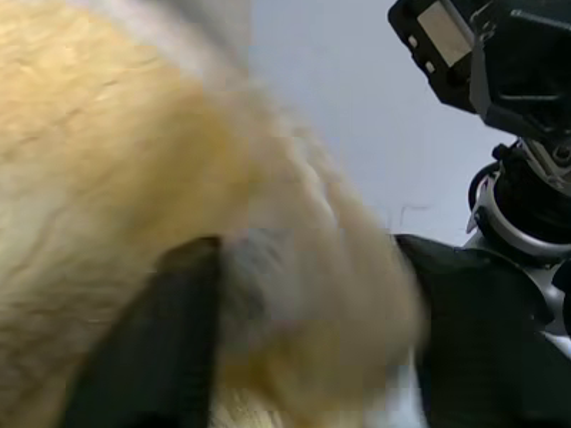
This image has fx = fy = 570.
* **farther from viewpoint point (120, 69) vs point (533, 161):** point (533, 161)
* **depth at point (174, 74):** 10.4 centimetres
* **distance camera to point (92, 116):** 9.9 centimetres
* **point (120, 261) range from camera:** 9.3 centimetres
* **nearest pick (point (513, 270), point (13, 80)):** point (13, 80)
